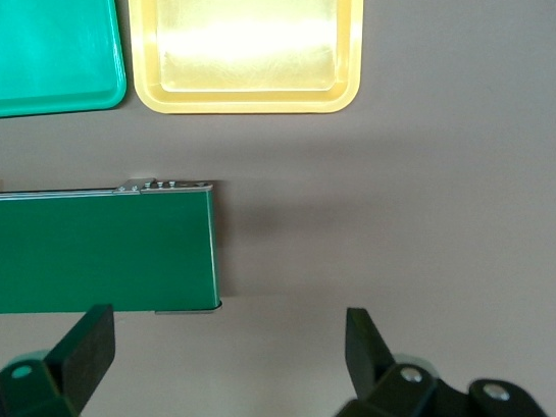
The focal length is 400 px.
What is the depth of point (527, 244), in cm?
52.0
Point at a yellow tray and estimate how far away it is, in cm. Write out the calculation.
Pixel: (242, 18)
Endpoints: (130, 20), (362, 20)
Span in the image = 362 − 130 = 232 px
Real span ≈ 26.5 cm
Depth = focal length × real span / span in the image = 400 × 26.5 / 232 = 45.7 cm
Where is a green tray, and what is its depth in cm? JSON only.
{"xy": [21, 18], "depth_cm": 47.9}
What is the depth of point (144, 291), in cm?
47.9
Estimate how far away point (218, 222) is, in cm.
52.8
